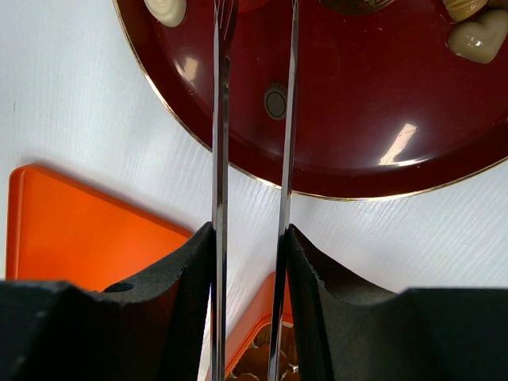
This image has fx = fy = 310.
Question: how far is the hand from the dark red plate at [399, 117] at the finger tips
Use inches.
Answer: About 5.3 inches.

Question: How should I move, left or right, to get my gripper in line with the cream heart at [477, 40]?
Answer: Right, as far as I can tell.

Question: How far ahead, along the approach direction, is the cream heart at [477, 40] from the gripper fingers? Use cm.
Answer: 9.7 centimeters from the fingertips.

